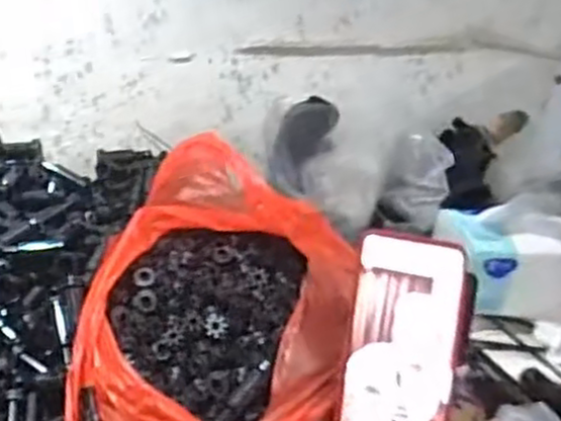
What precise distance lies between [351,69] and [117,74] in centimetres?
28.1

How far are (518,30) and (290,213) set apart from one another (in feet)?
1.507

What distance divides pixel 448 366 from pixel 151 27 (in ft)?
1.527

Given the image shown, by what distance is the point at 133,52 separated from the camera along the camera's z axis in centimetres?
81.8

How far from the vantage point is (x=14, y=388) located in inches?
23.03

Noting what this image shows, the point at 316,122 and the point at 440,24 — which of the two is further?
the point at 440,24

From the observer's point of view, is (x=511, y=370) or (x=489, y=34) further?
(x=489, y=34)

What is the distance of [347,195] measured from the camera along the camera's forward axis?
34.53 inches

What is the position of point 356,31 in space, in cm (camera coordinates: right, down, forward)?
(8.2, -21.0, 88.3)

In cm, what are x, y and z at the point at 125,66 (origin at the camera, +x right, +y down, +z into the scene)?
(-18.1, -16.9, 82.6)

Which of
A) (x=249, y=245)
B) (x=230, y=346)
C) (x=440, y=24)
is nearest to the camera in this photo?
(x=230, y=346)

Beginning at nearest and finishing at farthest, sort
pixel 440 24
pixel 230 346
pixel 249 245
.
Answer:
pixel 230 346 < pixel 249 245 < pixel 440 24

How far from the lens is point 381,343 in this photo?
1.941 feet

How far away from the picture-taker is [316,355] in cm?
60.1

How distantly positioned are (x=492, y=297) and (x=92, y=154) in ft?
1.500

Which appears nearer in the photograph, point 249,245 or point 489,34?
point 249,245

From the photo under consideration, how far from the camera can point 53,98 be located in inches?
32.40

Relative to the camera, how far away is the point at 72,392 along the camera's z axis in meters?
0.570

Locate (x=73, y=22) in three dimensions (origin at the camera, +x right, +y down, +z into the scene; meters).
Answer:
(-0.233, -0.213, 0.780)

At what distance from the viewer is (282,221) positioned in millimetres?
635

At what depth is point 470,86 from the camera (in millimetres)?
959

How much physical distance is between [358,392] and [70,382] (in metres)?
0.222

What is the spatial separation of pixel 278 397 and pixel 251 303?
106mm
